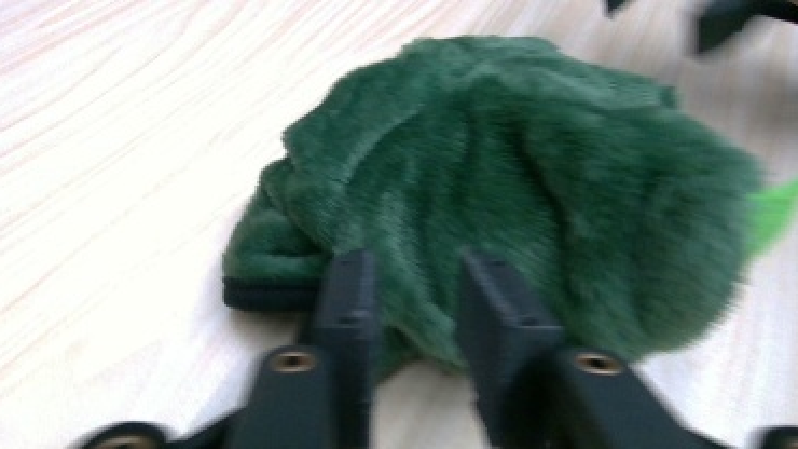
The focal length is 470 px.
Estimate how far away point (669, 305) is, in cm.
11.0
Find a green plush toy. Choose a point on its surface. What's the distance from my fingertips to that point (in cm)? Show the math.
Where the fingertips would meet: pixel (415, 290), depth ≈ 11.4 cm
Green plush toy: pixel (490, 145), depth ≈ 13.7 cm
Ahead = object depth - fingertip depth = 13.7 - 11.4 = 2.3 cm
Right of the fingertips ≈ 2.4 cm
Down from the fingertips ≈ -4.1 cm
Total distance = √(ahead² + right² + down²) = √(2.3² + 2.4² + (-4.1)²) = 5.3 cm
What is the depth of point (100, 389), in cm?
14.8
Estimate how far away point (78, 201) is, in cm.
18.9
